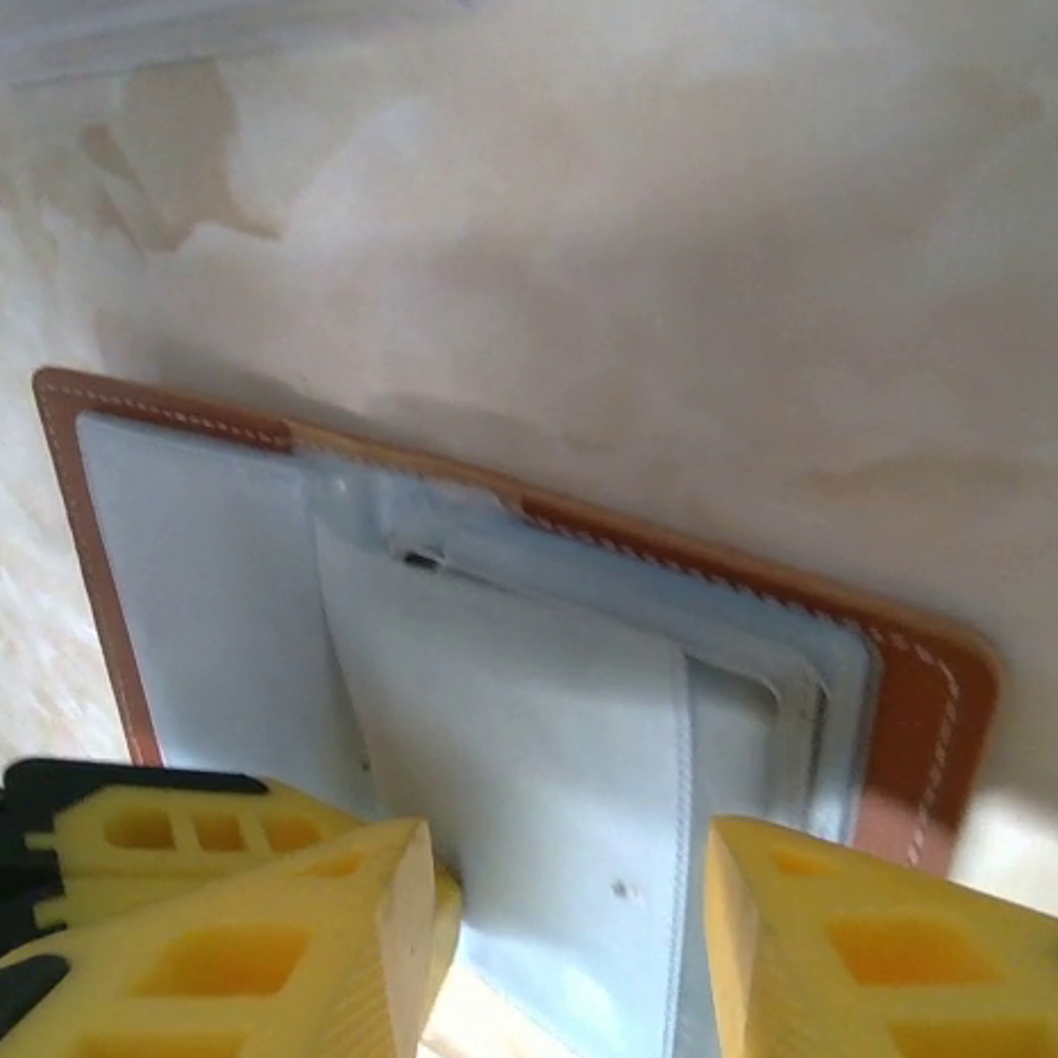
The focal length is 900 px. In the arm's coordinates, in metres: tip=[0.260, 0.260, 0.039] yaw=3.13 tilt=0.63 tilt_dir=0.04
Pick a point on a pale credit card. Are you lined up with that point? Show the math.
Pale credit card: at (518, 741)
Going straight down, the gripper lands at: (661, 757)
Gap right in the image ≈ -0.022 m
Gap up in the image ≈ -0.008 m
Image right, in the arm's axes = (cos(yaw), sin(yaw)) = (cos(3.13), sin(3.13)) = (-1.000, 0.012)
Image up, in the arm's axes = (-sin(yaw), cos(yaw)) = (-0.012, -1.000)
Move = gap right × image right + gap up × image up = -0.022 × (-1.000, 0.012) + (-0.008) × (-0.012, -1.000) = (0.022, 0.008) m
New position = tip + move = (0.260, 0.260) + (0.022, 0.008) = (0.282, 0.268) m
Length of the move = √(0.022² + 0.008²) = 0.023 m
Lined up (within 0.02 m)? 0.023 ≥ 0.02, so no
